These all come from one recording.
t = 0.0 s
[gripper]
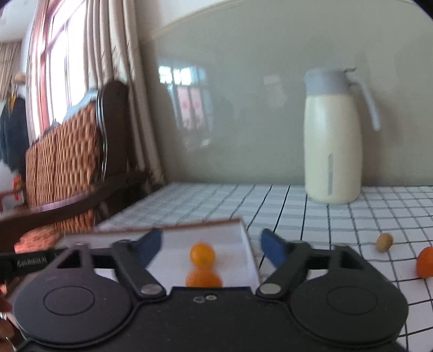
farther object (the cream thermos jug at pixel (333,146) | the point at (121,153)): The point at (121,153)
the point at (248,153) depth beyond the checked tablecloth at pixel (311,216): 22 cm
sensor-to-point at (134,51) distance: 56 cm
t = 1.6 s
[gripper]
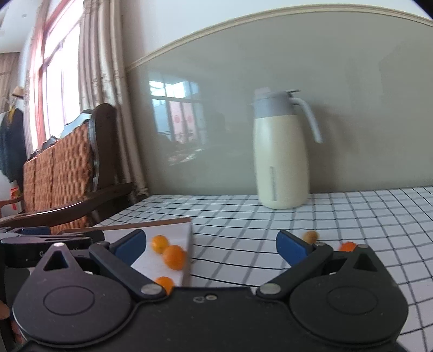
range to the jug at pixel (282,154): 42 cm
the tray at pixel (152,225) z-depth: 38 cm
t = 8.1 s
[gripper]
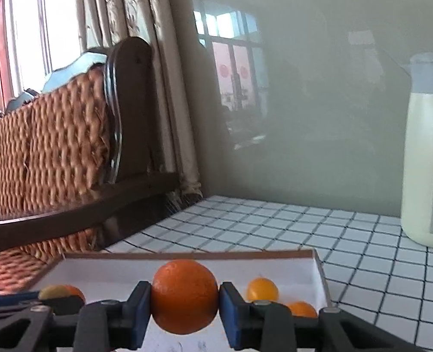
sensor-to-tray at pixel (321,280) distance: 28 cm
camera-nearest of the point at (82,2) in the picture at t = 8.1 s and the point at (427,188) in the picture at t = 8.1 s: The point at (427,188) in the picture at t = 8.1 s
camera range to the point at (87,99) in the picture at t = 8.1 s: 71 cm
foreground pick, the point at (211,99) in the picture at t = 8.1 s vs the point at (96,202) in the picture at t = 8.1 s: The point at (96,202) in the picture at t = 8.1 s
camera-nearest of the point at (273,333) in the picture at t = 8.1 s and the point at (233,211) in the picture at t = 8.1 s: The point at (273,333) in the picture at t = 8.1 s
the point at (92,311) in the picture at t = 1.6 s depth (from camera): 4 cm
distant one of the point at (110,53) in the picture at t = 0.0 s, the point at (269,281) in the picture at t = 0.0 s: The point at (110,53) in the picture at t = 0.0 s
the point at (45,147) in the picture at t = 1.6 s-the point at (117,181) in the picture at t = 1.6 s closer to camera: The point at (117,181) in the picture at t = 1.6 s
